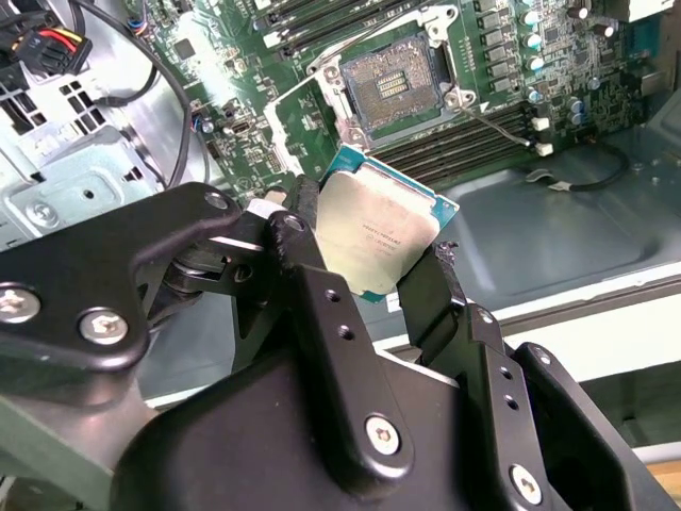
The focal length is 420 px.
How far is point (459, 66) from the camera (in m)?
0.280
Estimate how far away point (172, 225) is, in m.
0.087
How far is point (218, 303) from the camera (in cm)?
33.3
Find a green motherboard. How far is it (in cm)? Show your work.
Pixel: (402, 77)
Edges: (193, 100), (645, 100)
Size in the image = 645 - 193 = 452 px
Physical size ~ 31.4 cm
Depth = focal length * physical size / size in the image = 420 * 31.4 / 452 = 29.2 cm
